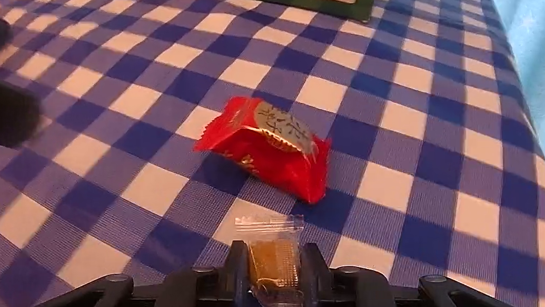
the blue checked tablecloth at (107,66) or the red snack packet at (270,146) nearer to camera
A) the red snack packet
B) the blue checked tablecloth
A) the red snack packet
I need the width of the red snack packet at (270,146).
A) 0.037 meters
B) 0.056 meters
A) 0.037 meters
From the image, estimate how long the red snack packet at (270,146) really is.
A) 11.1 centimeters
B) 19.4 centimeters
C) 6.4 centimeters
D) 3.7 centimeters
C) 6.4 centimeters
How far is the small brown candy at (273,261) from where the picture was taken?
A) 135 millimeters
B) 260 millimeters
A) 135 millimeters
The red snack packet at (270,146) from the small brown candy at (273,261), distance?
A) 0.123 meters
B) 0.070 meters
B) 0.070 meters
